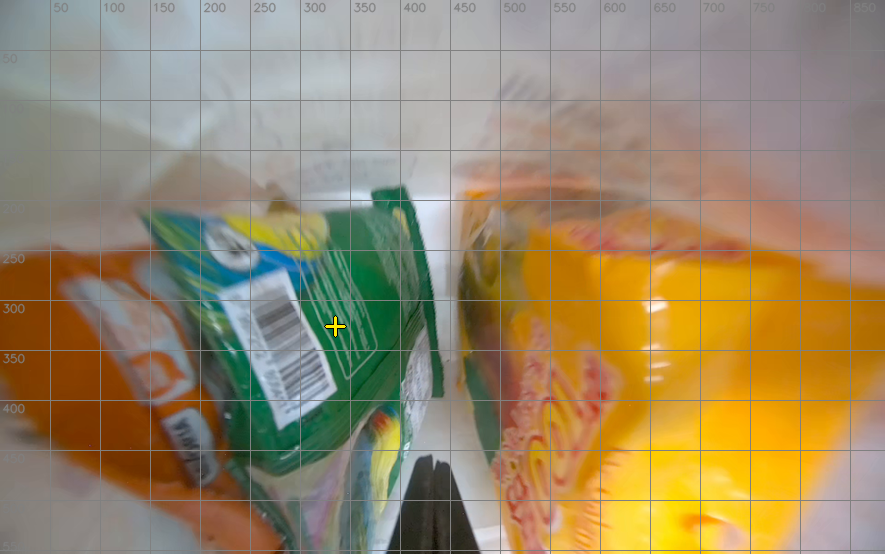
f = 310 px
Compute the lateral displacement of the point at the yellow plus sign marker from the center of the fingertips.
Maybe 1.0 inches to the left.
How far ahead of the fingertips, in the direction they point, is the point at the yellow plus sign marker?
Looks like 0.7 inches.
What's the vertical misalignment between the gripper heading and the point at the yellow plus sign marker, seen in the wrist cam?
That's 1.5 inches up, gripper frame.
